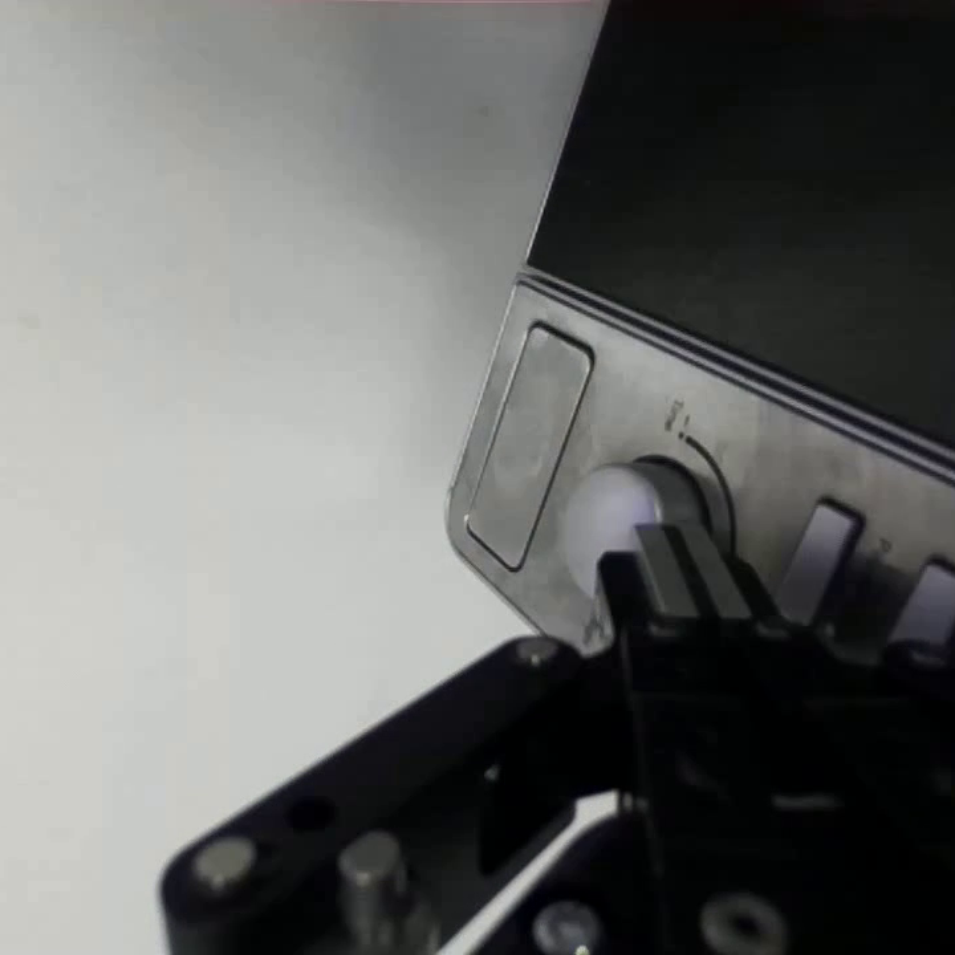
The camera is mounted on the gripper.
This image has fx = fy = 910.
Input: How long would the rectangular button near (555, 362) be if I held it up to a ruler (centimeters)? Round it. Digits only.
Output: 6
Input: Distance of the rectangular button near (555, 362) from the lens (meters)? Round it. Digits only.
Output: 0.22
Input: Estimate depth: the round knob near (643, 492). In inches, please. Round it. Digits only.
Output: 7
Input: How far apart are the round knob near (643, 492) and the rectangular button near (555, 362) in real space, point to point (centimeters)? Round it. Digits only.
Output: 5
